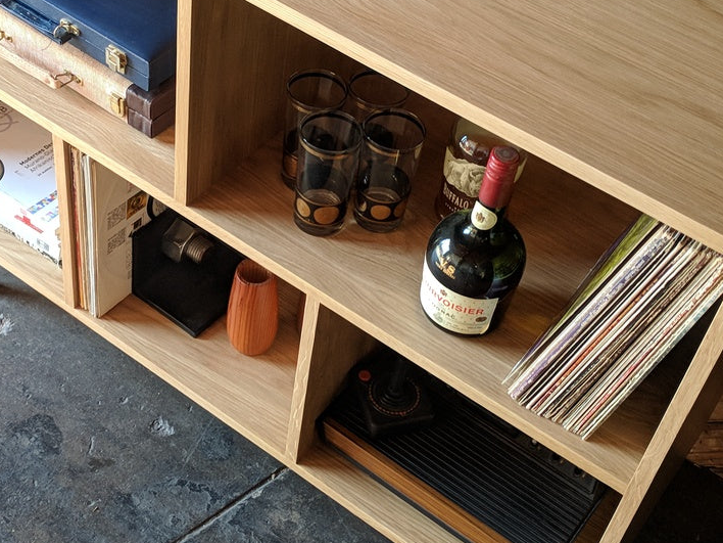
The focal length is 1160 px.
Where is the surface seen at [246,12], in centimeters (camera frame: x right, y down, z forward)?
(-14, -30, 135)

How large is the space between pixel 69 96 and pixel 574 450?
2.67 ft

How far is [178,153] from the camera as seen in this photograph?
1.40m

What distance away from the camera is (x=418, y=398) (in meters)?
1.67

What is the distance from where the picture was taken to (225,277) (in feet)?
6.07

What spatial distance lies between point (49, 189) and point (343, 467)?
0.66 metres

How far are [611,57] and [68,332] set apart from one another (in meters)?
1.15

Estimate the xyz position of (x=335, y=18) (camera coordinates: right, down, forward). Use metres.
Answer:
(-0.03, -0.26, 1.17)

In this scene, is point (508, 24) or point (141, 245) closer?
point (508, 24)

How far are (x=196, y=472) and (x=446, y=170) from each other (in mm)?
714

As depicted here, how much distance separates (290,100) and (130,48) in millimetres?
215

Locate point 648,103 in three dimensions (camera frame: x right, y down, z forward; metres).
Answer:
(0.28, -0.17, 1.15)

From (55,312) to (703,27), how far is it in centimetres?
124

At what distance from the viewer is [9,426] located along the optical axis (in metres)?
1.86

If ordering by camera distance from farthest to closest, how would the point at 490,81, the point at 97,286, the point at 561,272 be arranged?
the point at 97,286, the point at 561,272, the point at 490,81

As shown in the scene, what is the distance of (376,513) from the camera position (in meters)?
1.64

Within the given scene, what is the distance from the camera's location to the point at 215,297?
1.83 meters

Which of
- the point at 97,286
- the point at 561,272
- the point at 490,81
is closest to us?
the point at 490,81

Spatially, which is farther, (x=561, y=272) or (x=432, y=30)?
(x=561, y=272)

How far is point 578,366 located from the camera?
4.22 feet

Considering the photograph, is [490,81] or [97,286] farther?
[97,286]

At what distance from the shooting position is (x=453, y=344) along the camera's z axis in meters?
1.37

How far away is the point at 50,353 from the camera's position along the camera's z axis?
1.96m
